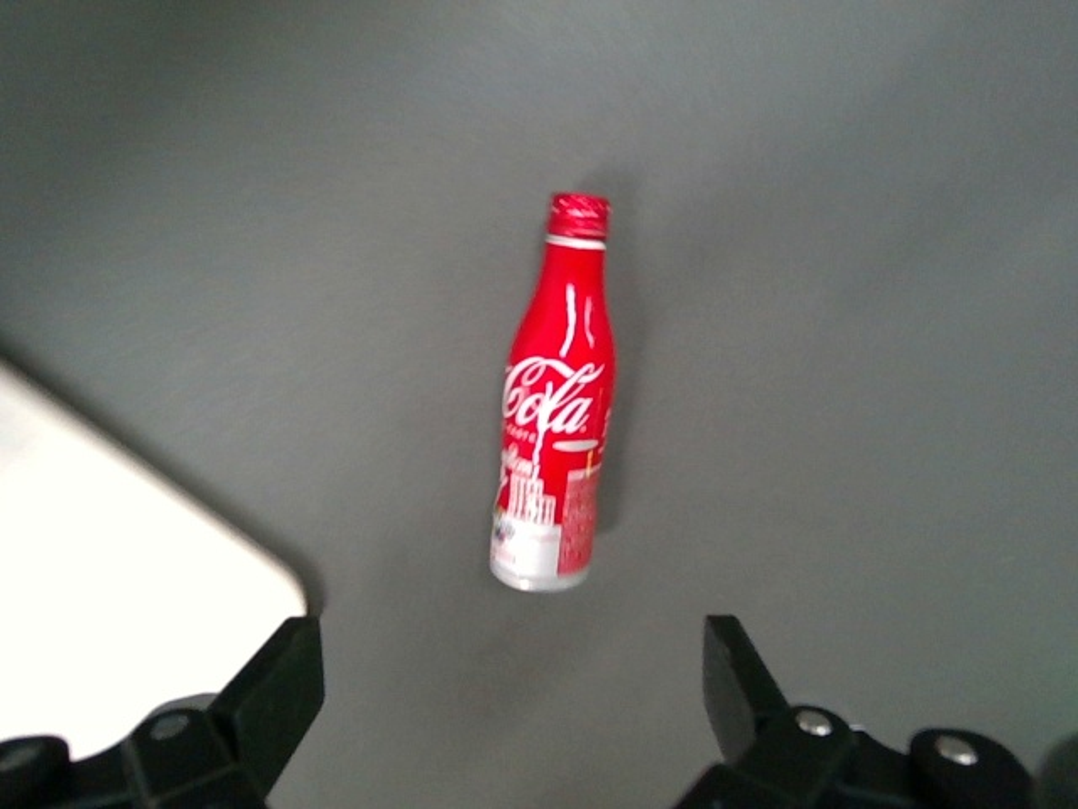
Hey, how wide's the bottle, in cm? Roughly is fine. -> 5
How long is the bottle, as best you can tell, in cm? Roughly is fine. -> 18
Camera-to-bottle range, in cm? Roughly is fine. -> 28
